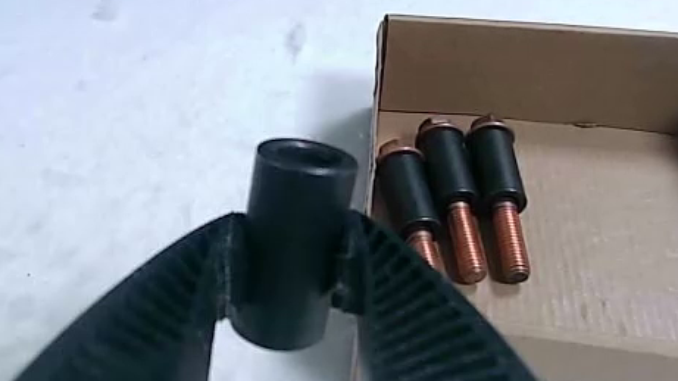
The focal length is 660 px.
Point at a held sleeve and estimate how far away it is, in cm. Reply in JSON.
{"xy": [299, 178], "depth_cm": 12.4}
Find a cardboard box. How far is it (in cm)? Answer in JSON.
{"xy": [565, 72], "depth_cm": 27.8}
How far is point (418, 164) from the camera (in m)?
0.251
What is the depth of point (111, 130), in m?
0.295
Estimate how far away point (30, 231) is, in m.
0.252
